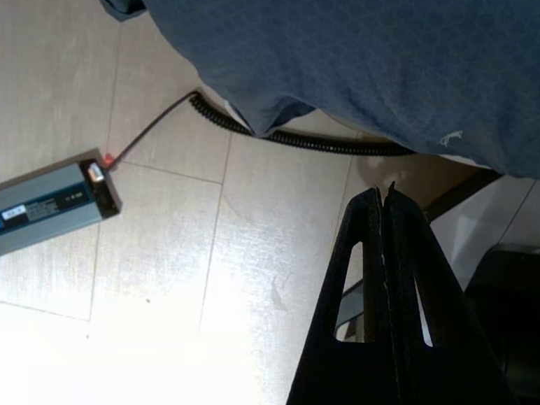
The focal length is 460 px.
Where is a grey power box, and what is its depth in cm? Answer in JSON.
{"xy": [59, 201], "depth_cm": 75.3}
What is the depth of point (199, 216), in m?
0.77
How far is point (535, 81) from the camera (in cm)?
17.4
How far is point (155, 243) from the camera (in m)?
0.78
